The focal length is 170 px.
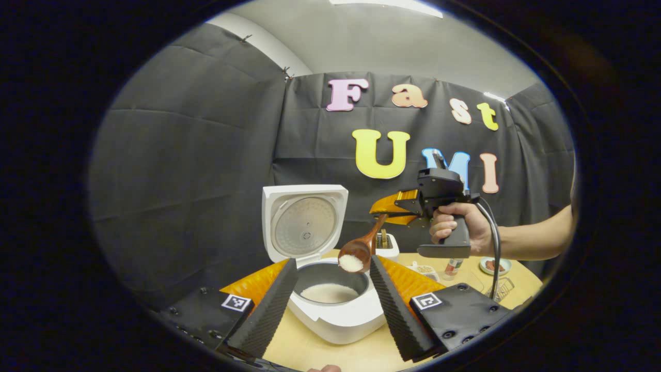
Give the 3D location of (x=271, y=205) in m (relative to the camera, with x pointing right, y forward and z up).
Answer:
(-0.135, 0.353, -0.044)

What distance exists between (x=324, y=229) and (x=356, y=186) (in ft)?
1.736

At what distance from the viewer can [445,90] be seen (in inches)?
31.62

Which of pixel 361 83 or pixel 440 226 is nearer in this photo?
pixel 440 226

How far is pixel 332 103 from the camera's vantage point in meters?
1.014

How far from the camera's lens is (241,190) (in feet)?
2.688

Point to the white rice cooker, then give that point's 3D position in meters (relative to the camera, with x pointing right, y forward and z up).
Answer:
(335,310), at (0.010, 0.267, -0.303)

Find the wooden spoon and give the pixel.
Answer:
(361, 248)

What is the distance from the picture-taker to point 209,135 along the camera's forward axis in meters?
0.583

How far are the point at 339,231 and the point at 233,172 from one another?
637 millimetres

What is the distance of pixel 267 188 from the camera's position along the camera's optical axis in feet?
1.181

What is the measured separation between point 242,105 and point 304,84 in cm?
58.2

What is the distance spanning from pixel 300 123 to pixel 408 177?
2.689 ft

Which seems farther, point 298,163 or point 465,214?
point 298,163

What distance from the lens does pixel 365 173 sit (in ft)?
3.188

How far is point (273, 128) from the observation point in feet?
3.345

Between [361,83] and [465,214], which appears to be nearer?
[465,214]

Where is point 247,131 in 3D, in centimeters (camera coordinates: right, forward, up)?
(-48.3, 81.2, 37.5)

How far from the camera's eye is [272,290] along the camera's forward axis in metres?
0.084
